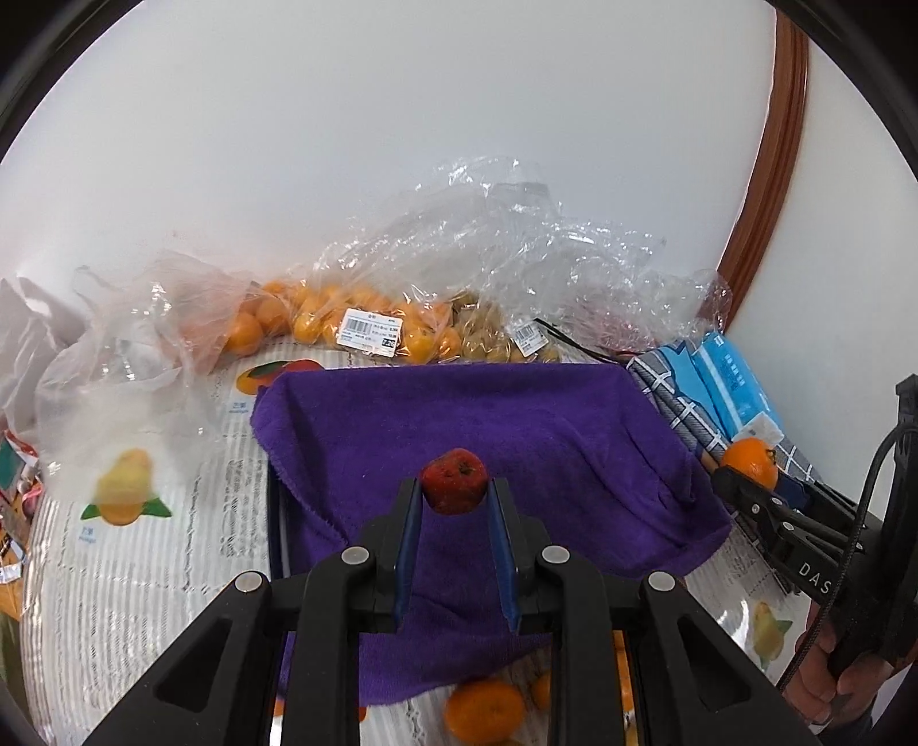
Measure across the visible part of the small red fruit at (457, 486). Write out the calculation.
Real size ≈ 2.2 cm
Edges: (440, 456), (471, 510)
Apparent size = √((471 − 440)² + (510 − 456)²) = 62 px
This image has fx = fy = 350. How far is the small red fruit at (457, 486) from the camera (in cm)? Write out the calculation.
Distance = focal length × real size ÷ apparent size = 350 × 2.2 ÷ 62 = 12.4 cm
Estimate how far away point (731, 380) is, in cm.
33.0
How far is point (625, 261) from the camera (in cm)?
35.0
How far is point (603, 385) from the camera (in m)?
0.330
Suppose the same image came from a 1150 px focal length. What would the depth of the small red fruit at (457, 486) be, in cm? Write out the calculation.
Distance = focal length × real size ÷ apparent size = 1150 × 2.2 ÷ 62 = 40.8 cm
